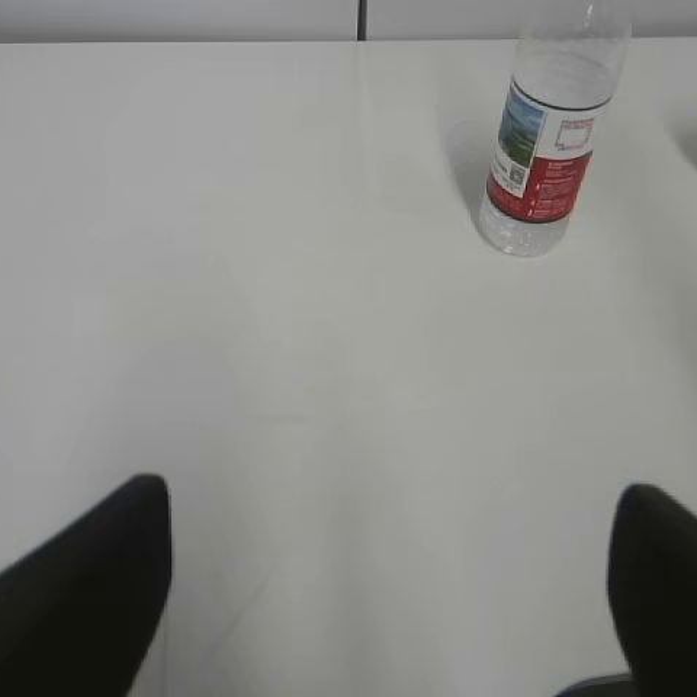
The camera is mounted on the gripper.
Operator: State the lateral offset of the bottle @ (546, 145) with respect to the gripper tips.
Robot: 8.6 centimetres to the right
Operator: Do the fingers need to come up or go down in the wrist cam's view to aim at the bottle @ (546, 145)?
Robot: up
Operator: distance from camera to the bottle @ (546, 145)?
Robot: roughly 40.3 centimetres
